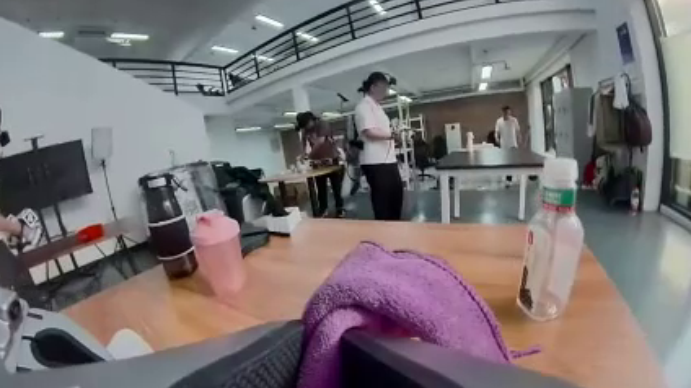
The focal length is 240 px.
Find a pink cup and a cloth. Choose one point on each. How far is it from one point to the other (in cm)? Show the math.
Pink cup: at (214, 237), depth: about 40.6 cm
Cloth: at (382, 289), depth: about 10.6 cm
Gap in the image plane: about 22.1 cm
Depth gap = 40.6 - 10.6 = 30.0 cm
Total distance = sqrt(gap in the image plane^2 + depth gap^2) = sqrt(22.1^2 + 30.0^2) = 37.3 cm
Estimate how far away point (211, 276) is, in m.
0.440
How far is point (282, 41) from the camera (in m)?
4.509
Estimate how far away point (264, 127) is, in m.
6.097
